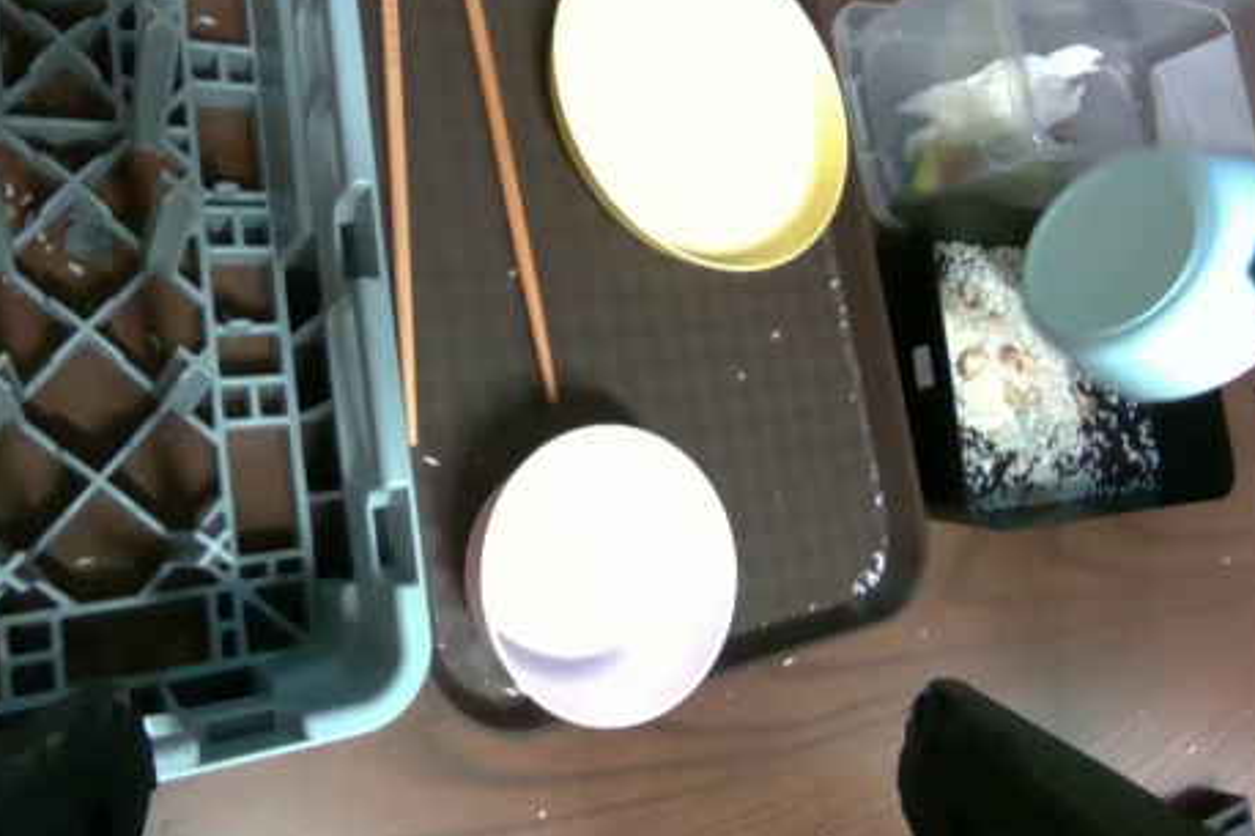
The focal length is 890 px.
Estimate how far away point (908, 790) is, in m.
0.095
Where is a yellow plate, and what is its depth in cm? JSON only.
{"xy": [691, 75], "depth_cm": 46.9}
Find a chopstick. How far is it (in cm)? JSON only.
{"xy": [491, 94], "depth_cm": 41.3}
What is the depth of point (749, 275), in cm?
47.0
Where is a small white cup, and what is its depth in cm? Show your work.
Pixel: (1144, 300)
Edge pixels: (1114, 387), (1213, 158)
Apparent size = √((1213 - 1114)² + (387 - 158)²) = 249 px
Actual size ≈ 10.3 cm
Distance from the camera = focal length × actual size / apparent size = 890 × 10.3 / 249 = 36.8 cm
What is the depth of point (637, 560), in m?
0.401
